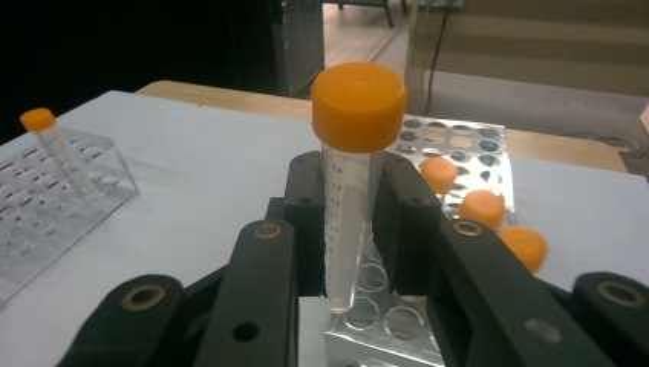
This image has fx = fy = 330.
(1) For this image, determine the depth of the surface at 466,199. Answer in cm.
Solution: 16.6
(2) For this image, determine the depth of the surface at 313,136. Answer in cm.
Solution: 45.5
(3) For this image, determine the depth of the surface at 166,243. Answer in cm.
Solution: 32.0
(4) For this image, determine the depth of the surface at 78,90. Answer in cm.
Solution: 95.8
(5) For this image, determine the depth of the surface at 316,52. Answer in cm.
Solution: 199.4
(6) For this image, determine the depth of the surface at 46,199. Answer in cm.
Solution: 28.9
(7) Estimate the distance between the camera and the surface at 149,202. Answer in cm.
Solution: 36.7
